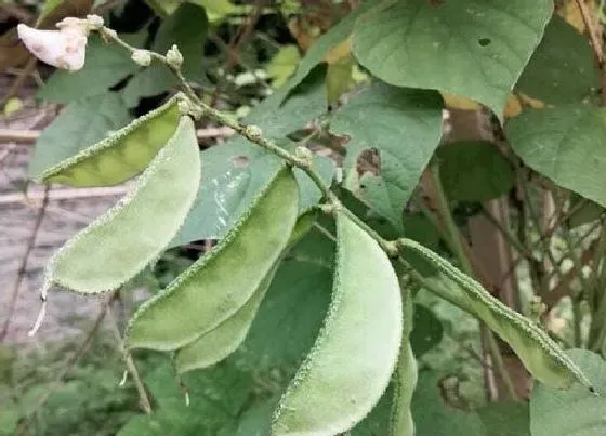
**Question:** The green bean pod @ <508, 326> — depth? Report lengths in cm. Use a full sentence.
**Answer:** The camera depth at the green bean pod @ <508, 326> is 37.7 cm.

**Question:** The yellowing leaf @ <339, 78> and the green leaf @ <252, 167>: which of them is farther from the lens? Use a full sentence.
**Answer:** Of the pair the yellowing leaf @ <339, 78> and the green leaf @ <252, 167>, the one farther out is the yellowing leaf.

**Question:** What's the camera's distance to the vine stem @ <259, 140>? Report lengths in cm. Use a full sentence.
**Answer:** The vine stem @ <259, 140> lies at roughly 36.3 cm from the camera.

**Question:** Between pixel <280, 188> and pixel <570, 167>, how much farther out is the latter? Report lengths in cm. Use a full sentence.
**Answer:** Compared with pixel <280, 188>, pixel <570, 167> is farther from the lens by 10.3 cm.

